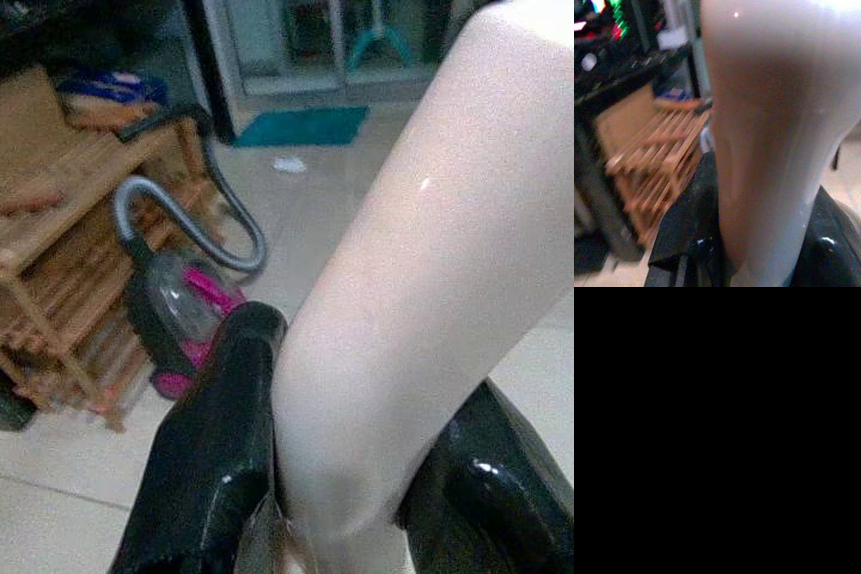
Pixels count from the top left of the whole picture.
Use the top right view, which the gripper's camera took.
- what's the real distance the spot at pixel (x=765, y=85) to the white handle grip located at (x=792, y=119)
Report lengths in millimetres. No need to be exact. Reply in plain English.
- They're about 10 millimeters apart.
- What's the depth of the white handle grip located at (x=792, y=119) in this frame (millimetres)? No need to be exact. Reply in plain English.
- Approximately 54 millimeters.
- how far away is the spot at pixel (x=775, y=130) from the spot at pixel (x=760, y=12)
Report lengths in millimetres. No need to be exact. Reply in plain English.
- My estimate is 25 millimeters.
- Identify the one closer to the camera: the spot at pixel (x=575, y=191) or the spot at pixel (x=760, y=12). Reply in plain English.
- That's the spot at pixel (x=760, y=12).
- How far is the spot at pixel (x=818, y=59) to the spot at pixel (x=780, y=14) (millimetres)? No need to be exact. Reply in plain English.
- Straight line: 12 millimeters.
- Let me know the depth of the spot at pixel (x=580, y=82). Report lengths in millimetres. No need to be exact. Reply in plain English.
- 906 millimeters.
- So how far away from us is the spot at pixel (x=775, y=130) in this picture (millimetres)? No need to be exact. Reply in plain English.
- Around 56 millimeters.
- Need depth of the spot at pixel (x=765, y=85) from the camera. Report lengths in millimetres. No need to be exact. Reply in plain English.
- Approximately 52 millimeters.
